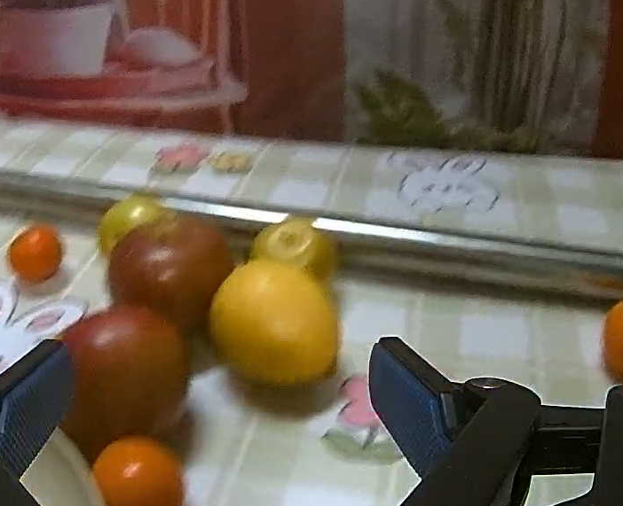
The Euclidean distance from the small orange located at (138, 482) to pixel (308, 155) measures thirty-three centimetres.
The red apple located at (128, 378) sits twenty-five centimetres from the camera.
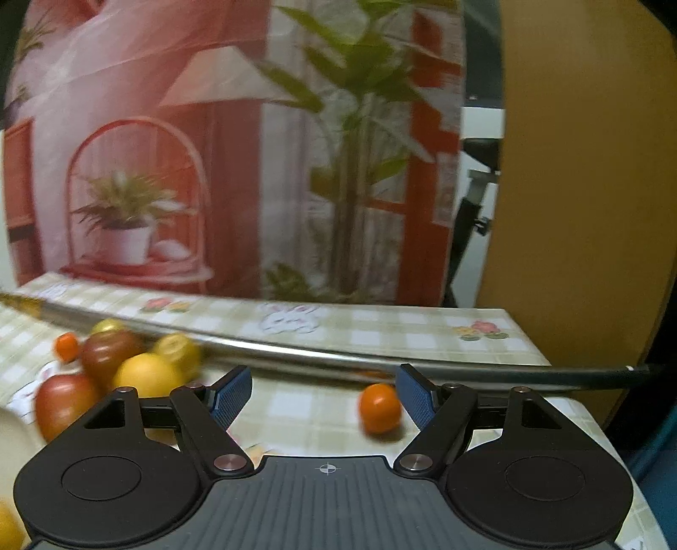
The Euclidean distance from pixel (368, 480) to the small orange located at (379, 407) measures eighteen centimetres.
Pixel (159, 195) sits fifty-eight centimetres from the camera.
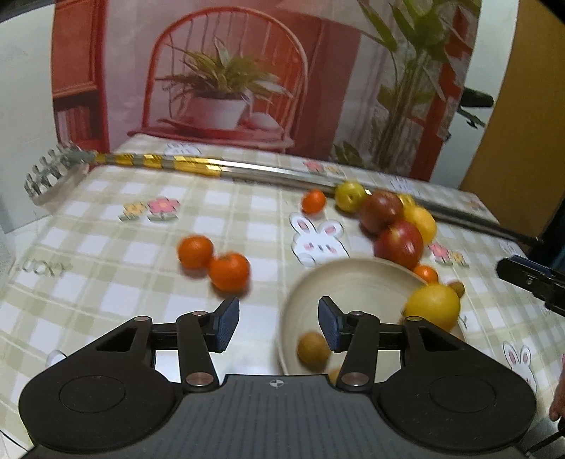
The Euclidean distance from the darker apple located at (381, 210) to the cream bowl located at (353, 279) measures eleven centimetres.
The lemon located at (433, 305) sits twenty-one centimetres from the camera.
